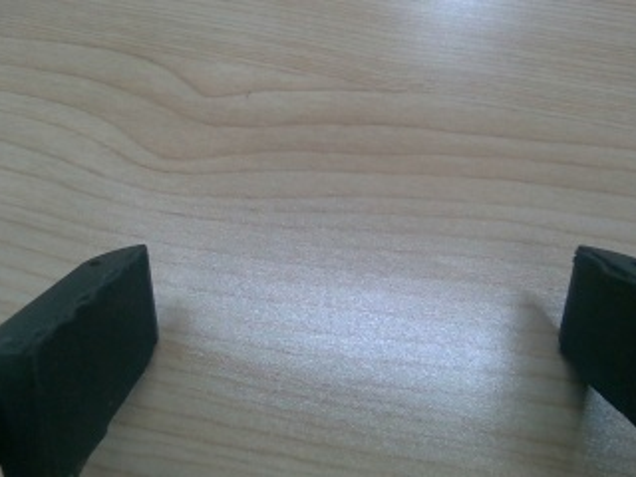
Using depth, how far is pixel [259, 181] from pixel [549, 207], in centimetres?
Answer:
Roughly 8.0 centimetres.
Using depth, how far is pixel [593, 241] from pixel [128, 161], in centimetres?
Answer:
Roughly 12.9 centimetres.
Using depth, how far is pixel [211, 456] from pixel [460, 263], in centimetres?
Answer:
Roughly 7.4 centimetres.
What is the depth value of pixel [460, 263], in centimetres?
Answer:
Approximately 11.1 centimetres.
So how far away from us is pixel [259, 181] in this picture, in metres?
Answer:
Pixel [259, 181] sits about 0.121 metres away.
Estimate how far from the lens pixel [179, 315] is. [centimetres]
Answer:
Around 10.3 centimetres.
